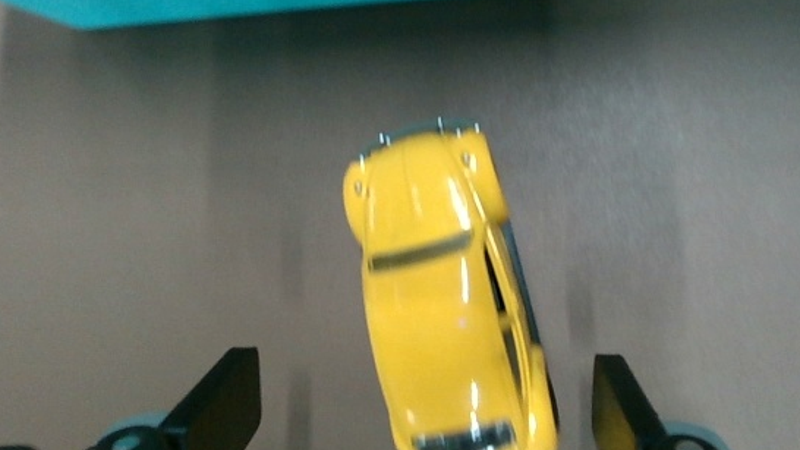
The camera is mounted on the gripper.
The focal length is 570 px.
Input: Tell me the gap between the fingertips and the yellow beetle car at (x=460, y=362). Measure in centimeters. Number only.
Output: 2.7
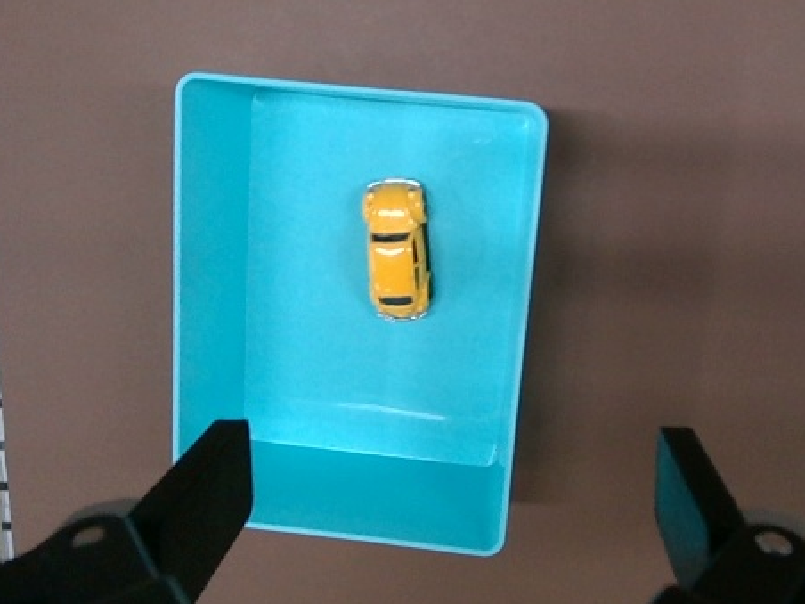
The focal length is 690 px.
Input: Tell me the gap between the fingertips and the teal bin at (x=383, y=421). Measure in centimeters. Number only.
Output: 44.6
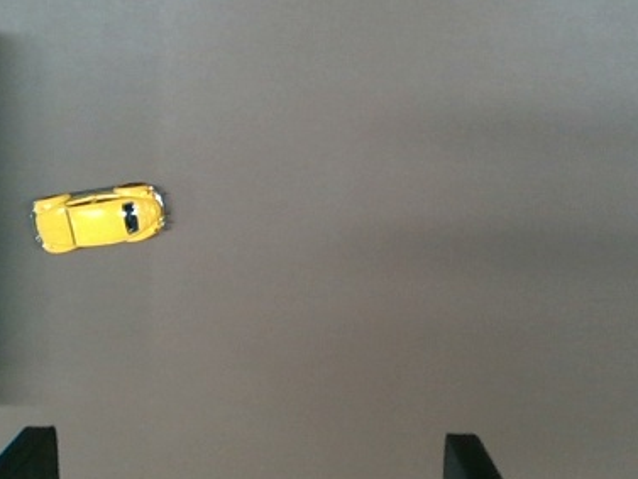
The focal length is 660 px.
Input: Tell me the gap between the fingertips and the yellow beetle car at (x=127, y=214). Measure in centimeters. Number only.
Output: 40.2
